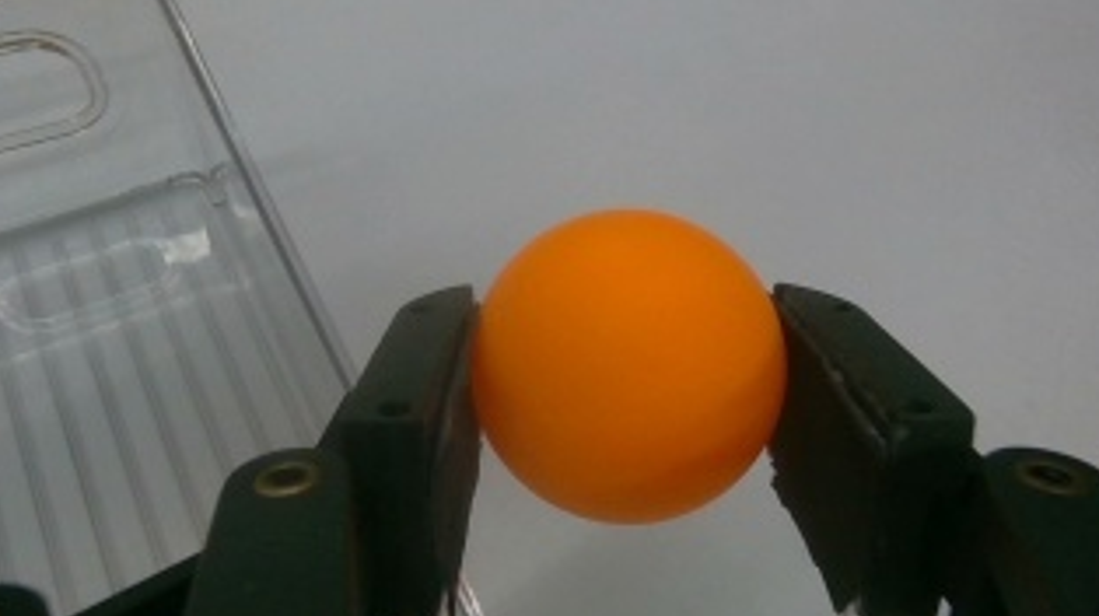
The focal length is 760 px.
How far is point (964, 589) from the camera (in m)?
0.069
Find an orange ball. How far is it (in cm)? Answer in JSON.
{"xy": [628, 351], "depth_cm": 7.0}
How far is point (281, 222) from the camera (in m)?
0.235
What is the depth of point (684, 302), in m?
0.072
